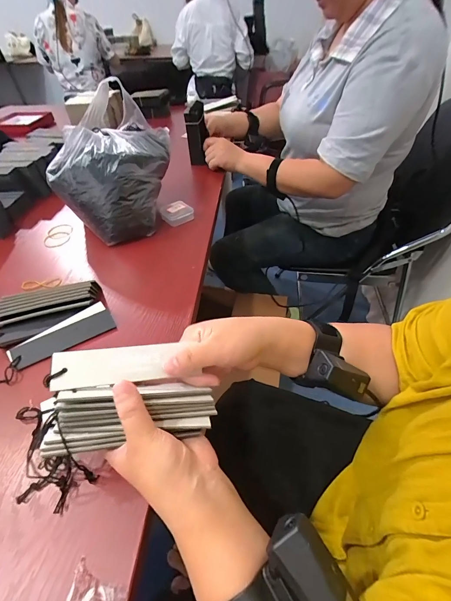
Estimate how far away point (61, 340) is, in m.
0.382
